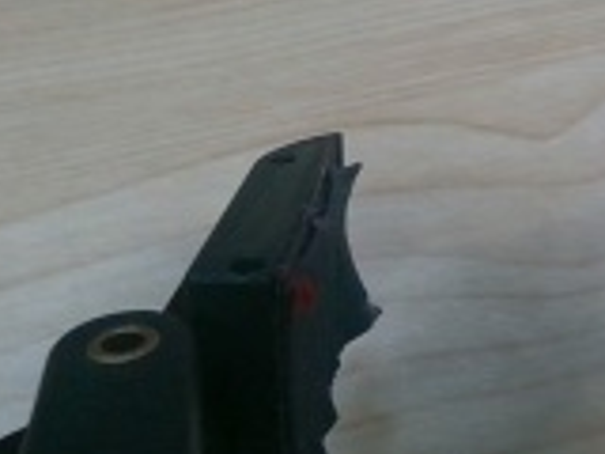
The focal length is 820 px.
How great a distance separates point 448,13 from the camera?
157 mm

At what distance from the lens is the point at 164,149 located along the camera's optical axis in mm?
149

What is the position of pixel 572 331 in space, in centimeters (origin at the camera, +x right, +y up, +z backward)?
(4.2, -1.6, -12.4)

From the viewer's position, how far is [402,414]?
121 mm

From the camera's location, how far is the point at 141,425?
6.5 cm

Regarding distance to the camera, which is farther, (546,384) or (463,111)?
(463,111)

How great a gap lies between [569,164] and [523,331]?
0.105 ft

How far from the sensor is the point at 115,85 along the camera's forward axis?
0.157m

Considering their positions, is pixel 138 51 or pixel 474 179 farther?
pixel 138 51

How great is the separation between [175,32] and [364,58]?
37 millimetres

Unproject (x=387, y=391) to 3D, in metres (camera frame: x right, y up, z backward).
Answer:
(0.013, -0.024, -0.123)

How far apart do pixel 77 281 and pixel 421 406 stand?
0.058m

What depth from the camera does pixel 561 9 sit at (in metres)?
0.154

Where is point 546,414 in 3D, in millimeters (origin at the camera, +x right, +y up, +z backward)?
(36, -28, -118)

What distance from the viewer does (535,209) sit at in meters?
0.134

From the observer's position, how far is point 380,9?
15.9cm

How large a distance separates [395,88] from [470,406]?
6.0 cm

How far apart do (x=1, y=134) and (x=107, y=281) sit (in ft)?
0.122

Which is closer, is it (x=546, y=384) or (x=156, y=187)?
(x=546, y=384)

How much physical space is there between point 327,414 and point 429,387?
0.036 meters

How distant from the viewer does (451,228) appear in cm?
13.5
